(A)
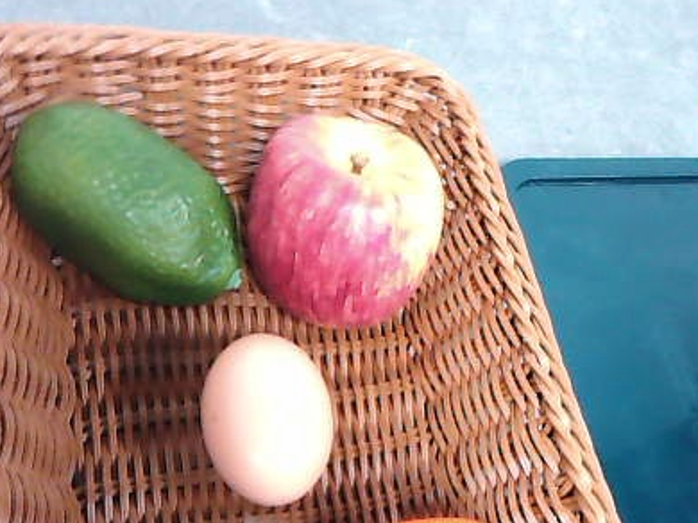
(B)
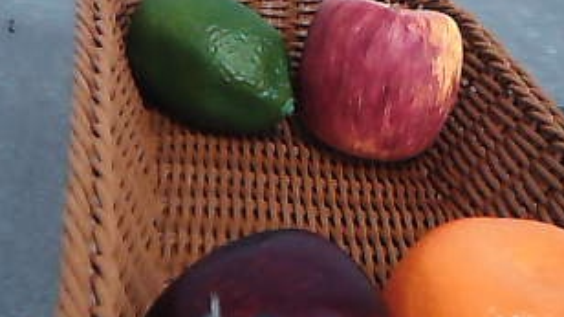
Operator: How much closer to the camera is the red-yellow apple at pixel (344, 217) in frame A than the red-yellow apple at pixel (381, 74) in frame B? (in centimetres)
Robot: 7.1 cm
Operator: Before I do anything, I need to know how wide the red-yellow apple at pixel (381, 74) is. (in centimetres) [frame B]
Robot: roughly 6.9 cm
